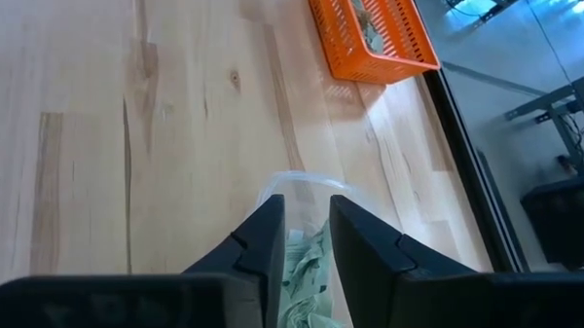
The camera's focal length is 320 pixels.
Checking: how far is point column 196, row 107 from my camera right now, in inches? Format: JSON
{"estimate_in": 9.1}
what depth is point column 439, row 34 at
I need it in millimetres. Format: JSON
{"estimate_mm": 2507}
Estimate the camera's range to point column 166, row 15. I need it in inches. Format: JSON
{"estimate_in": 9.7}
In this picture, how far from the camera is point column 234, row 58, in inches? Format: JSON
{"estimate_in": 10.4}
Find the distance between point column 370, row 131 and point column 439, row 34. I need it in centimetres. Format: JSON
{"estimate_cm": 263.5}
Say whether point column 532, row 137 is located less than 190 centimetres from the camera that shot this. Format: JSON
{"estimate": false}
